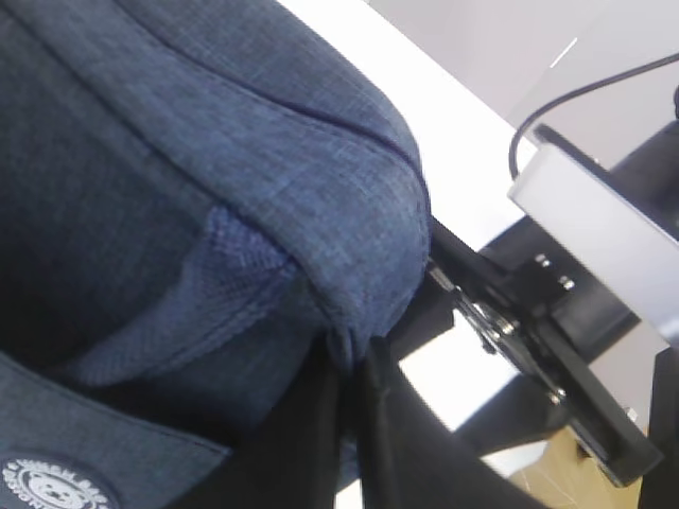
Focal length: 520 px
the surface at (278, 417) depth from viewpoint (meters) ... 0.083
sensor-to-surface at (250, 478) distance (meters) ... 0.067
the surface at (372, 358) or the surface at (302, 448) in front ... surface at (302, 448)
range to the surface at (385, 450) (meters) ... 0.074
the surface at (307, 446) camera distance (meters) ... 0.075
